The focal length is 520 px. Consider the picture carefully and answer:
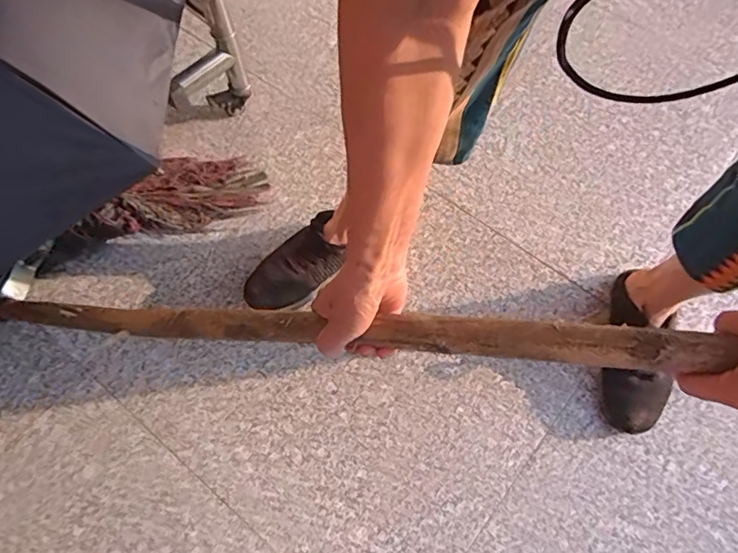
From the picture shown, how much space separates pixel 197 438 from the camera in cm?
76.7

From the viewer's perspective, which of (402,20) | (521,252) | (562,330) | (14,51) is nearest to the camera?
(402,20)

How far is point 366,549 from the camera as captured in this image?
69.3 cm

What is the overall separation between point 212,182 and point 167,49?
224 millimetres

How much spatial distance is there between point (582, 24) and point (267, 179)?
738mm

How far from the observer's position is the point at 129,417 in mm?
786

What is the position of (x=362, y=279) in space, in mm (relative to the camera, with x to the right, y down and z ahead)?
(-5, 3, 427)

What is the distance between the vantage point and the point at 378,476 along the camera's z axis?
28.92 inches

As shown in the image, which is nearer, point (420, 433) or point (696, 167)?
point (420, 433)

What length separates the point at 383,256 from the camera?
42.0 cm

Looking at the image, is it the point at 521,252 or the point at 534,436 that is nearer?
the point at 534,436

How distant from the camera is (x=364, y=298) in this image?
436 mm

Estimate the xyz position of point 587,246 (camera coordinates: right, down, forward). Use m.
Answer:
(0.369, -0.049, 0.884)

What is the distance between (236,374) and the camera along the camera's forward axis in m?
0.806

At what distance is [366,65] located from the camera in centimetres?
32.0

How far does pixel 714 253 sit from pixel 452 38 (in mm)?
416

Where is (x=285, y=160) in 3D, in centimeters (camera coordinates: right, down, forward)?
(-15.5, -21.4, 98.6)

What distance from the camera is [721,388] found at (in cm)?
35.3

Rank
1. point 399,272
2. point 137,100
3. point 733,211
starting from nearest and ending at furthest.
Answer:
point 399,272 → point 733,211 → point 137,100

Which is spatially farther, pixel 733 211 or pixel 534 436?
pixel 534 436

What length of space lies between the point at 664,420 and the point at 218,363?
2.222 feet

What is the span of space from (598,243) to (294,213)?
525 mm

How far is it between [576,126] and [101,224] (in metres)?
0.873
